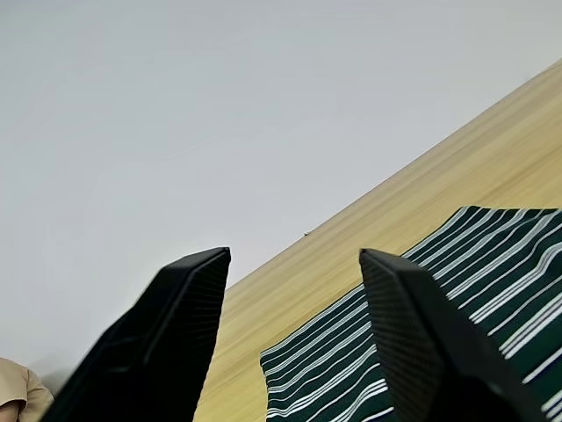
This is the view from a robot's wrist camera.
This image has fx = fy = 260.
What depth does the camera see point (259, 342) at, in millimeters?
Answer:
Roughly 379 millimeters from the viewpoint.
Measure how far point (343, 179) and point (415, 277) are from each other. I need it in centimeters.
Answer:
My estimate is 68.1 centimeters.
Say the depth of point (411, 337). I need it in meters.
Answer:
The depth is 0.061 meters.
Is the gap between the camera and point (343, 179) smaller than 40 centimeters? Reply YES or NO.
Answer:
NO.
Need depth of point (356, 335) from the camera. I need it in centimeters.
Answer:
About 27.1 centimeters.
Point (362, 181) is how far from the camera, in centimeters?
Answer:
The depth is 72.9 centimeters.
